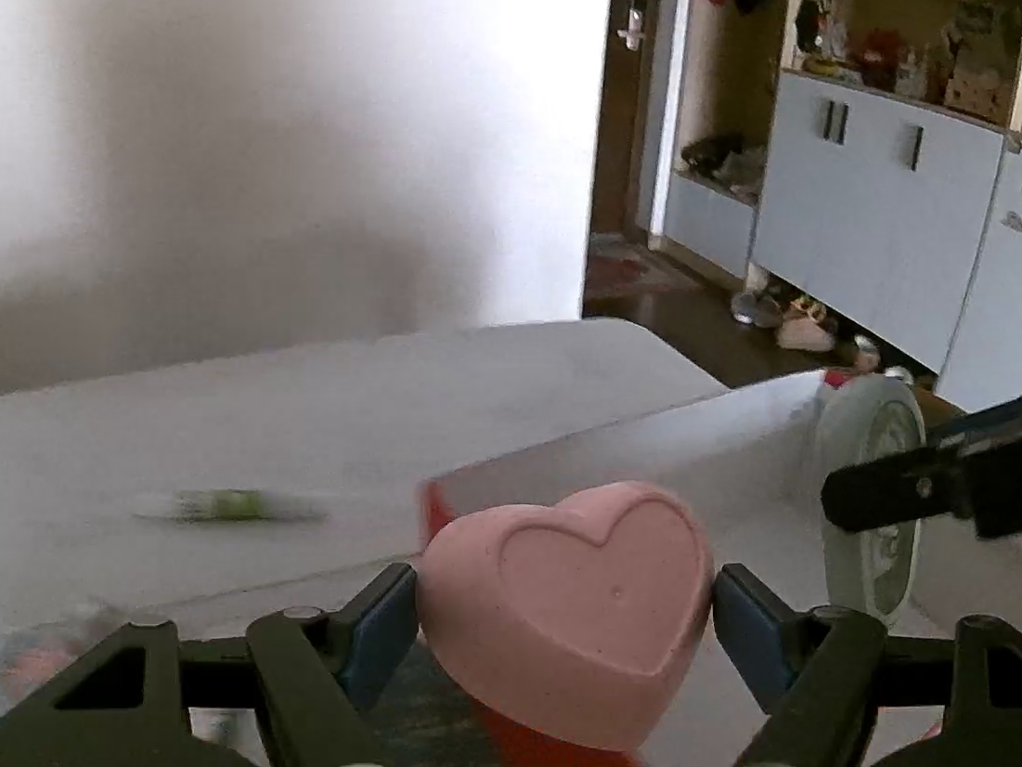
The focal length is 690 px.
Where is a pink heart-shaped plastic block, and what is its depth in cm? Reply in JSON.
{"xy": [565, 615], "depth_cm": 11.9}
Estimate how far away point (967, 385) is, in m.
1.93
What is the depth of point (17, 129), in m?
0.83
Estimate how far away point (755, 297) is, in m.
2.78
